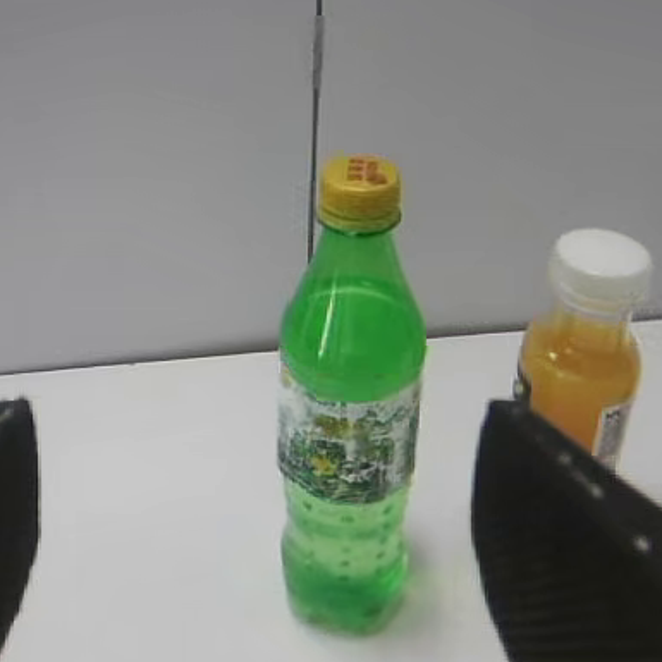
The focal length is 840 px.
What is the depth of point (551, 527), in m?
0.093
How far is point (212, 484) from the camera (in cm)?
50.6
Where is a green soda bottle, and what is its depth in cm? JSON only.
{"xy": [353, 416], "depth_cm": 34.5}
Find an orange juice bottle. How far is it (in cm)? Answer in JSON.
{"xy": [582, 348], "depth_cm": 38.2}
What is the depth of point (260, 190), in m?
0.554
